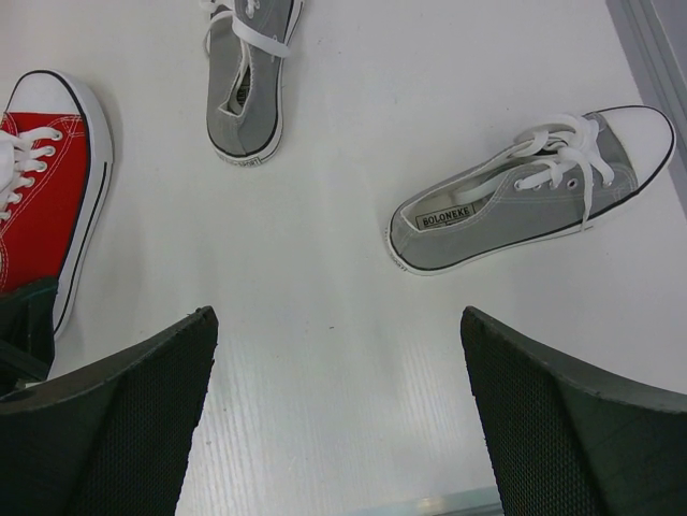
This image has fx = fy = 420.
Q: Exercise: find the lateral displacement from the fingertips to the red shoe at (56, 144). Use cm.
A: left: 23 cm
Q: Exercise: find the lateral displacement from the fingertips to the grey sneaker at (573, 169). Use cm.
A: right: 17 cm
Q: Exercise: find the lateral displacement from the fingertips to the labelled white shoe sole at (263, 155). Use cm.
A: left: 7 cm
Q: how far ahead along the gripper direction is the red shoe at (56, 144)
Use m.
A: 0.22 m
